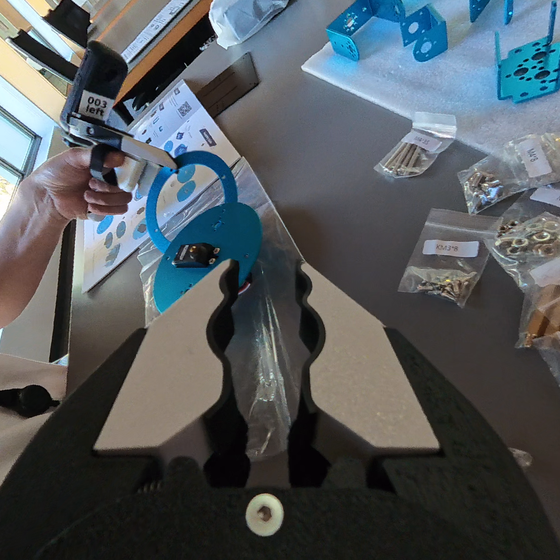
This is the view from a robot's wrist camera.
> Please report the distance between the lens and the point at (434,408). [centimeters]
7.0
> Please report the distance between the lens and the point at (334,280). [centimeters]
23.5
> Please report the distance between the lens and the point at (68,179). [centimeters]
38.2
> Please report the distance between the lens and the point at (319,242). [centimeters]
26.1
> Please report the distance between the lens and the point at (401,73). [centimeters]
31.0
> Please report the distance between the lens and the point at (290,371). [centimeters]
21.4
> Is distance camera to the point at (246,129) smaller than 64 cm?
yep
> What is the direct line distance between the point at (290,371) and the point at (319,242) (centimeters)?
10.7
